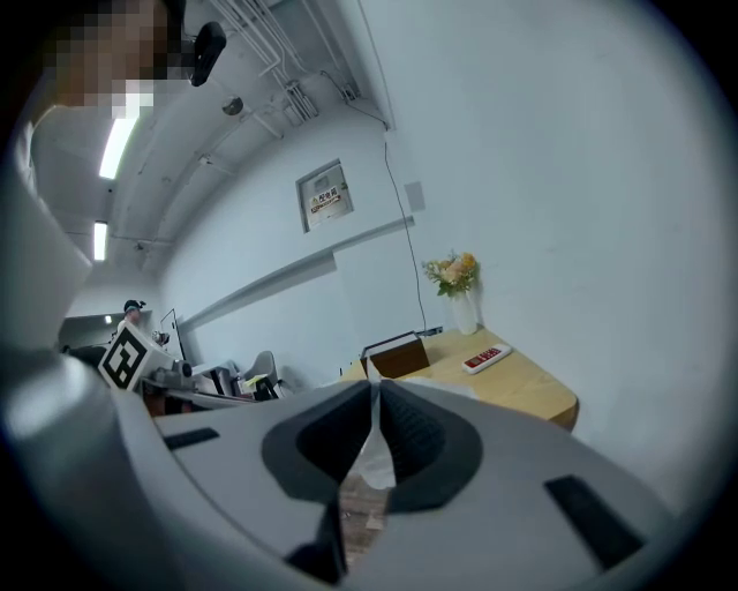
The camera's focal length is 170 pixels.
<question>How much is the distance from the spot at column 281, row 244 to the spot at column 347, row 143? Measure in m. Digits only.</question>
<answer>1.07</answer>
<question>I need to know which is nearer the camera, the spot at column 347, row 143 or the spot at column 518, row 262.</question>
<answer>spot at column 518, row 262</answer>
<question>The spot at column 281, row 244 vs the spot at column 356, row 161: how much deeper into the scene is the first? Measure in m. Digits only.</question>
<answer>0.20</answer>
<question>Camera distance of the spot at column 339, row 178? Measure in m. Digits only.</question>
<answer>1.31</answer>
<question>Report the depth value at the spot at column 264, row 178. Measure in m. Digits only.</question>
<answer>1.50</answer>
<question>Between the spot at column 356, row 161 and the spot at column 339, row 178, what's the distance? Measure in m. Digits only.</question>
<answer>0.21</answer>
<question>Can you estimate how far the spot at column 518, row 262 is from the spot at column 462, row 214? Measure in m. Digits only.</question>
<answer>0.30</answer>
